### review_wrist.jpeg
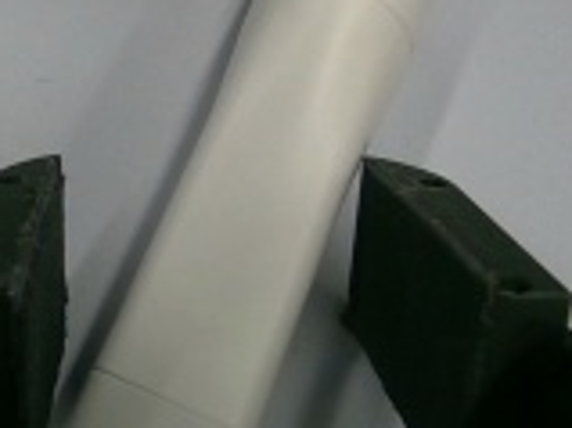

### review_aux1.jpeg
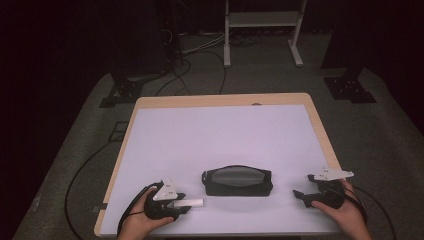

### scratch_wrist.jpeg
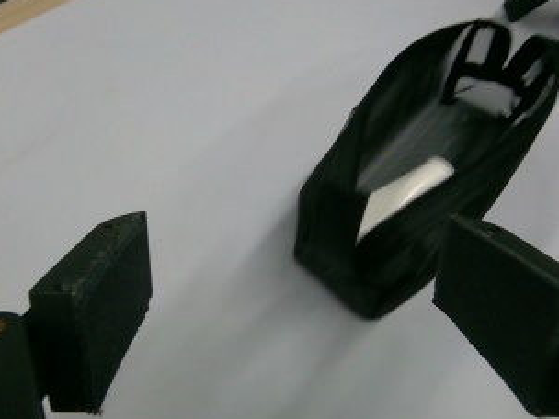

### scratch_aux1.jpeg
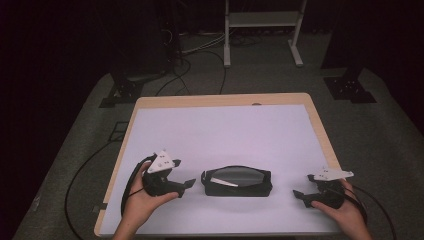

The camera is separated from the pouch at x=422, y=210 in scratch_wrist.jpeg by 17.0 cm.
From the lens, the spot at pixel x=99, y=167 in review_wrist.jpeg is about 12.1 cm away.
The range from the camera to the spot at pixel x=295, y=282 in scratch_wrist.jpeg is 22.1 cm.
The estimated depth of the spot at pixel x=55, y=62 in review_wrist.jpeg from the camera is 12.6 cm.
